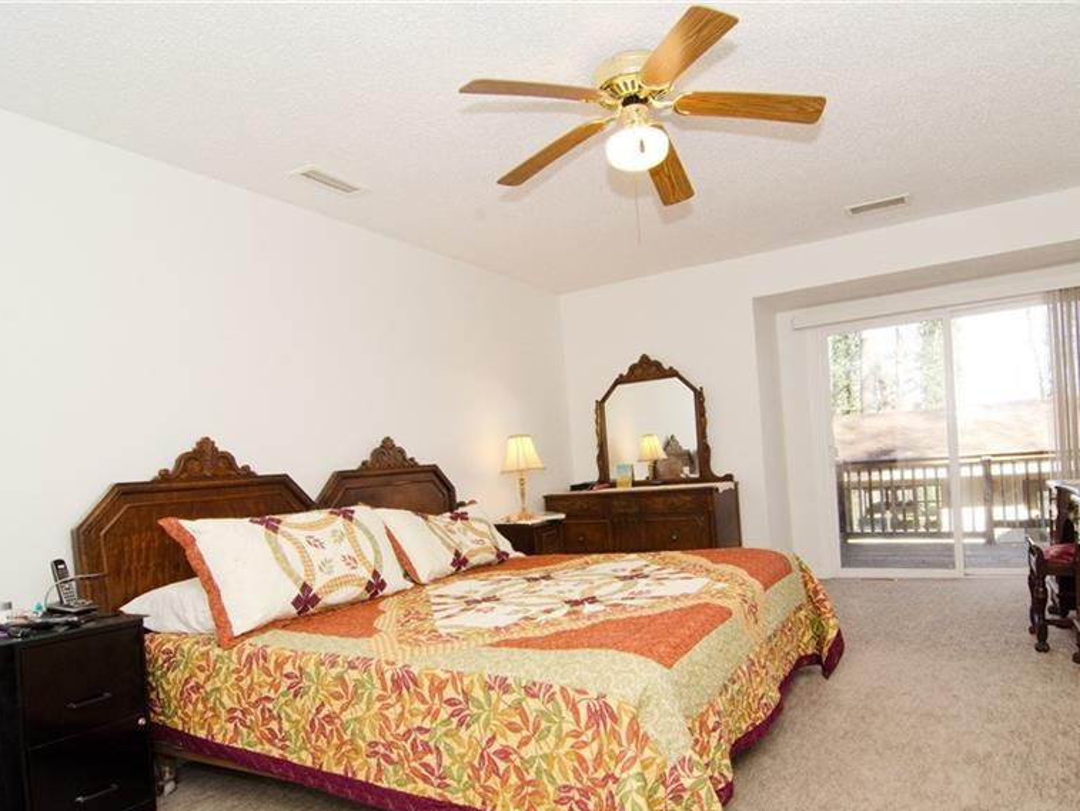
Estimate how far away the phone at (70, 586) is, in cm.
213.8
